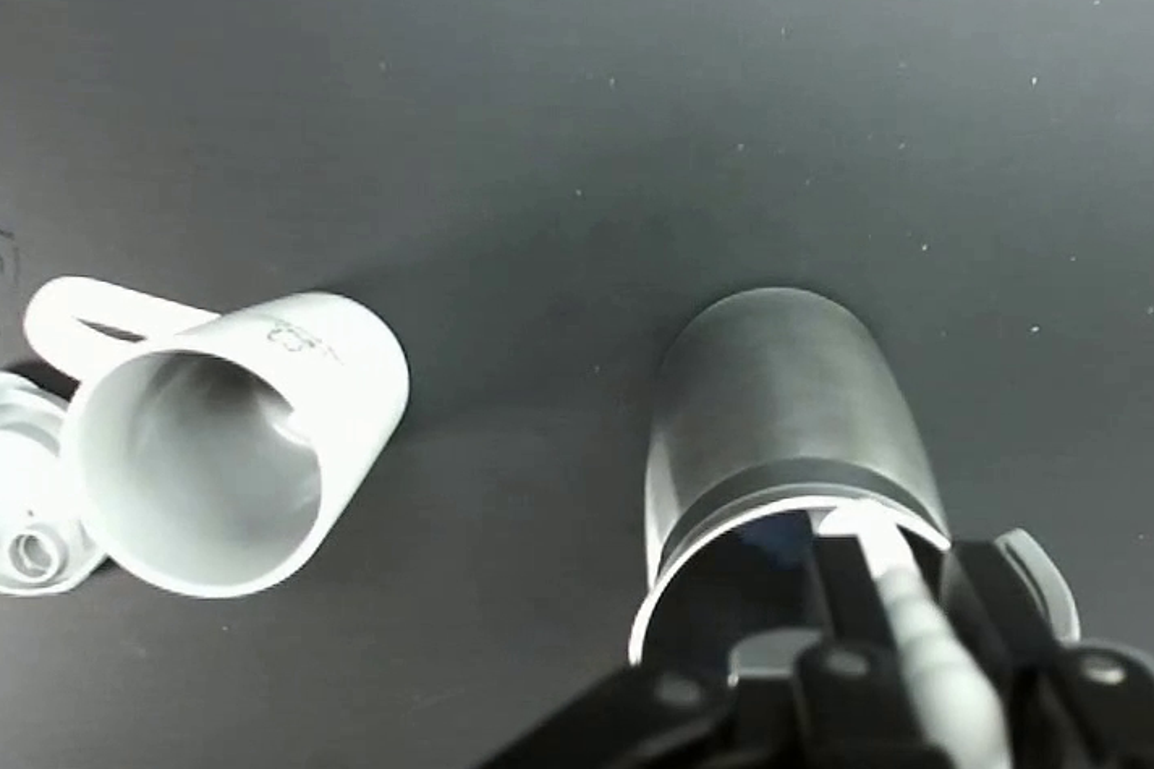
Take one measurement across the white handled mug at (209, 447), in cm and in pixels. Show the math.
True span ≈ 9.0 cm
Endpoints: (200, 597), (218, 315)
Apparent span = √((218 - 200)² + (597 - 315)²) = 283 px
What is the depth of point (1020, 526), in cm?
50.4
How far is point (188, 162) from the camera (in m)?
0.459
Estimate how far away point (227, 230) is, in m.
0.468
